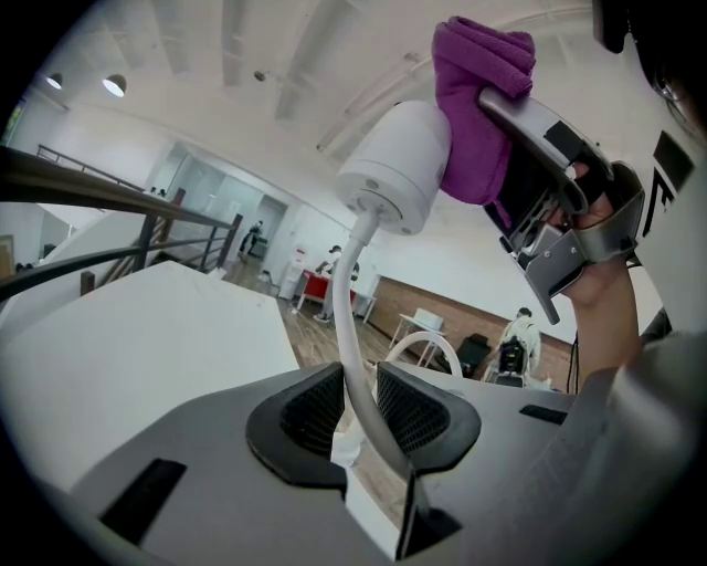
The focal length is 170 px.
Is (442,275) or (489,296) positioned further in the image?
(442,275)

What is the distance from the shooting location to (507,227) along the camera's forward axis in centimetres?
13.0

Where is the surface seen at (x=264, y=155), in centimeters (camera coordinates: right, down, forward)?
(-218.2, -288.7, 298.4)

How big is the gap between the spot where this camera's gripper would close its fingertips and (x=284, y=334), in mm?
588

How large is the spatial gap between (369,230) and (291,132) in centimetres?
489.1

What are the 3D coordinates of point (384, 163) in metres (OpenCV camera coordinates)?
(0.016, -0.074, 0.091)

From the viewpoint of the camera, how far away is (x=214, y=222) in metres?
1.42

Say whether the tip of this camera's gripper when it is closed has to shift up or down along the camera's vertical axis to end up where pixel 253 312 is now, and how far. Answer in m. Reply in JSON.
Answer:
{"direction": "down", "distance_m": 0.080}

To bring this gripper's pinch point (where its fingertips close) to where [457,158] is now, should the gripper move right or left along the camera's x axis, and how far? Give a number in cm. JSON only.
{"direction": "right", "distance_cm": 7.2}

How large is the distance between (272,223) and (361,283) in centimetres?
421.9

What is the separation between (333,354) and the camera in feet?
7.77

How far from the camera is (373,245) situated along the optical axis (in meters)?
5.00

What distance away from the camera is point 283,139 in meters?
3.04

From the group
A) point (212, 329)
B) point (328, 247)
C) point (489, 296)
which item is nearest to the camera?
point (212, 329)

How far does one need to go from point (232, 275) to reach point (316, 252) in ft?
7.10

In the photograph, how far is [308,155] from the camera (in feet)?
11.26

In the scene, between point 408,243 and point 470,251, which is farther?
point 408,243

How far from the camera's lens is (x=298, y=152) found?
3.30m

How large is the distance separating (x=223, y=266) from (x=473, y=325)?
5.90 metres

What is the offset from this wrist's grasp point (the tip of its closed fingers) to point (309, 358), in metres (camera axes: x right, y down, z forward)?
(-0.644, 0.936, 1.859)

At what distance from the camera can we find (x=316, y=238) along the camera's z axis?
4.16 metres

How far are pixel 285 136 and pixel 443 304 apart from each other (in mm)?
5392

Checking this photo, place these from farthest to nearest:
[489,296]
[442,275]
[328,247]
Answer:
1. [328,247]
2. [442,275]
3. [489,296]

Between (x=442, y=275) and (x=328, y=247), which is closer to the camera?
(x=442, y=275)

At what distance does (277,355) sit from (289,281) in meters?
3.61

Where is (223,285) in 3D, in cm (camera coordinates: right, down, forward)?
(-69.8, 2.4, 71.9)

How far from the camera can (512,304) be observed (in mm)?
2454
